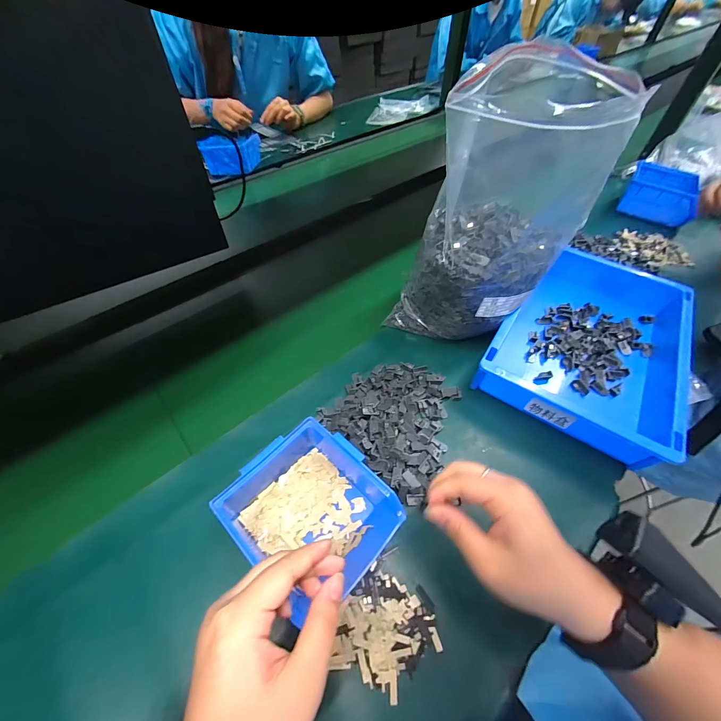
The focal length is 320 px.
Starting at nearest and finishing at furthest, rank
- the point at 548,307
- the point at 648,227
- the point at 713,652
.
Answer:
1. the point at 713,652
2. the point at 548,307
3. the point at 648,227

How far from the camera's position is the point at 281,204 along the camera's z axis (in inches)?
58.80

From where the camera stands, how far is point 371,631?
0.27 metres

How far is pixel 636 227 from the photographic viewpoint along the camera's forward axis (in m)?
0.68

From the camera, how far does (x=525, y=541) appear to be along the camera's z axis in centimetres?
21.3

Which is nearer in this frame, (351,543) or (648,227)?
(351,543)

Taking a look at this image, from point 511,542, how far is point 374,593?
149 millimetres

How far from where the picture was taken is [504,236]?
0.39 m

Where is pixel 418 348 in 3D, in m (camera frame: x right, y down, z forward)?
(0.089, -0.019, 0.488)

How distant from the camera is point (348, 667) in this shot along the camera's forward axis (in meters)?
0.27

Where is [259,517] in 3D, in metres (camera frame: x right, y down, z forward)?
(-0.102, 0.159, 0.323)

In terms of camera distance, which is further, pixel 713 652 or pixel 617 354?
pixel 617 354

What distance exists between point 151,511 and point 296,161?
94.8 cm

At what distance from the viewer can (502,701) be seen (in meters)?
0.26

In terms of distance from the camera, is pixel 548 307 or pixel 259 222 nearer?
pixel 548 307

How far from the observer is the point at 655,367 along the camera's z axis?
43.8 cm

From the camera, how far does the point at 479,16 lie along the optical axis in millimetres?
1500

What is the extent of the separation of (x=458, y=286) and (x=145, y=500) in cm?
42.1

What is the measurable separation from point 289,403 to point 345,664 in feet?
0.84

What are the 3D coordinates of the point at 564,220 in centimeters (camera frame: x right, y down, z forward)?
(24.6, -16.9, 38.3)

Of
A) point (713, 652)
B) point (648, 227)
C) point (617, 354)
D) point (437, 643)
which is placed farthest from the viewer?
point (648, 227)

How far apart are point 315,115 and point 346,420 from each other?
49.89 inches

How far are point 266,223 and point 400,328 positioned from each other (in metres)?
1.22
